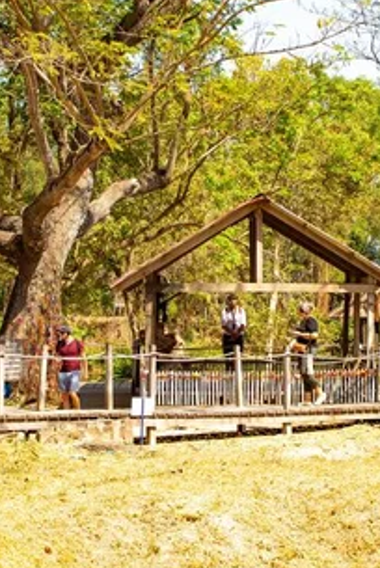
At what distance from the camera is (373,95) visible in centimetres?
5553

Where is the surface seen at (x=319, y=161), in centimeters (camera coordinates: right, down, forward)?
(434, -412, 3694)

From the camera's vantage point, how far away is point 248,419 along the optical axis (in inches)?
804

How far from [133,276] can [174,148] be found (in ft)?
14.1

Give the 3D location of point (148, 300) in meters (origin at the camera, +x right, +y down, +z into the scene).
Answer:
(-0.81, 0.32, 21.76)

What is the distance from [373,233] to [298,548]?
46450 mm

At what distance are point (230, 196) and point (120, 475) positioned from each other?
59.5ft

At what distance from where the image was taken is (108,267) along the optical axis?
114 ft

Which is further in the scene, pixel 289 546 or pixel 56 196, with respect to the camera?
pixel 56 196

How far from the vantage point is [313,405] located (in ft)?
69.4

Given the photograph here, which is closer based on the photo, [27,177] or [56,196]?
[56,196]

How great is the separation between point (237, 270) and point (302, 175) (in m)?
5.66

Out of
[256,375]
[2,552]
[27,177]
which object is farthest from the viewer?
[27,177]

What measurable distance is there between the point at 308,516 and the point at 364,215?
32953 mm

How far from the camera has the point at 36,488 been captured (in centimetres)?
1443

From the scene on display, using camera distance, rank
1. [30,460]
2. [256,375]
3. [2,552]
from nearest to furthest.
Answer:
[2,552], [30,460], [256,375]

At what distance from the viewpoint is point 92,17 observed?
20.6 metres

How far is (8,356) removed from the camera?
20.2 metres

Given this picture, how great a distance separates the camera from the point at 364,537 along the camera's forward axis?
40.9ft

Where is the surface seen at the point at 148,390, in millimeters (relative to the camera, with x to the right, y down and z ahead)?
(-757, 1926, 20417)

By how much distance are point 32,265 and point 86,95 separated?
4501 mm

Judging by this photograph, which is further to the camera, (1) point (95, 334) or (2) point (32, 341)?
(1) point (95, 334)

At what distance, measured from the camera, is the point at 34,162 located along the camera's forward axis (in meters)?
42.7
